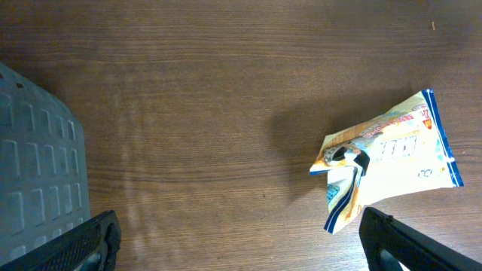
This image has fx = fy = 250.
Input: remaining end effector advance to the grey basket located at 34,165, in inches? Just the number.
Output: 4.0
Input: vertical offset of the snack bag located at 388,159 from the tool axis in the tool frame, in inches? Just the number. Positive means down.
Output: 3.3
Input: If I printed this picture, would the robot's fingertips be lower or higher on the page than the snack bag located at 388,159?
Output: lower
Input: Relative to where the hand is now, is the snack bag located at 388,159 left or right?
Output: right
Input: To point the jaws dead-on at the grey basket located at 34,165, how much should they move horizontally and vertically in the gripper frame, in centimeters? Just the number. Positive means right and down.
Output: (-17.7, 4.1)
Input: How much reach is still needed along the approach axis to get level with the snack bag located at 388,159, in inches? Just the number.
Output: 7.2
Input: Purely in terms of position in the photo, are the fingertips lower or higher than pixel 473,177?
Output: lower
